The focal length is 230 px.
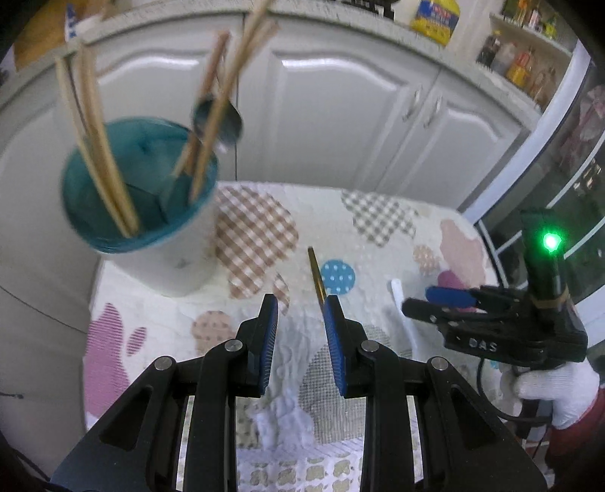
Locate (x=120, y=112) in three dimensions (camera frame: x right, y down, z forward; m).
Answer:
(-0.450, -0.338, 0.378)

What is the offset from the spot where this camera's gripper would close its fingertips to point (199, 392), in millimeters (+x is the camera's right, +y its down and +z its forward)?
(-29, 8, -76)

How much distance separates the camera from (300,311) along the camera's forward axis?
226 mm

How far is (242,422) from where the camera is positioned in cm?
15.9

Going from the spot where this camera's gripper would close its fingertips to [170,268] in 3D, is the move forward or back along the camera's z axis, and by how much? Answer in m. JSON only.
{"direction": "forward", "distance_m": 0.019}

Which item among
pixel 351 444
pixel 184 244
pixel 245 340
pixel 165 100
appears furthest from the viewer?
pixel 165 100

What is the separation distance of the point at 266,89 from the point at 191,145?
0.385 m

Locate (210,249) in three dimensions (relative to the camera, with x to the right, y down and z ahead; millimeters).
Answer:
(-76, 1, 189)

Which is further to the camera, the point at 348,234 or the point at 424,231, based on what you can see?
the point at 424,231

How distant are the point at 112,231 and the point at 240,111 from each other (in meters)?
0.441

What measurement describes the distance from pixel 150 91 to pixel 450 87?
0.720 meters

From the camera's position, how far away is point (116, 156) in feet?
0.468

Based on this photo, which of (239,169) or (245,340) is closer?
(245,340)

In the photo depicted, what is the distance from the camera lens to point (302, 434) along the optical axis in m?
0.162

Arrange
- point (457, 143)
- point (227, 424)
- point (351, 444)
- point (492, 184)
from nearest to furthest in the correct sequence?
1. point (227, 424)
2. point (351, 444)
3. point (457, 143)
4. point (492, 184)

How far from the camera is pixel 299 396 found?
0.183m

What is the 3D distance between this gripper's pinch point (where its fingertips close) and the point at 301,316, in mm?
99

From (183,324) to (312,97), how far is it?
19.77 inches

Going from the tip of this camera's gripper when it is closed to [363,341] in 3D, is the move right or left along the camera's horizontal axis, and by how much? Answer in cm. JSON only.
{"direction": "right", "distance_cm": 2.5}

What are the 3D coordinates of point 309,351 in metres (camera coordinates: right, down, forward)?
(0.010, 0.099, 0.207)

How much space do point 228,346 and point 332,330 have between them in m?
0.043

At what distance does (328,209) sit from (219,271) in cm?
15.8

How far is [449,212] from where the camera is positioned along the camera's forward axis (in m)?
0.359

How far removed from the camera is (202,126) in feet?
0.425

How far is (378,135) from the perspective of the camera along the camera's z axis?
542mm

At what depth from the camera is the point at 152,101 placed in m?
0.383

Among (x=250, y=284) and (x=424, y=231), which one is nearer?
(x=250, y=284)
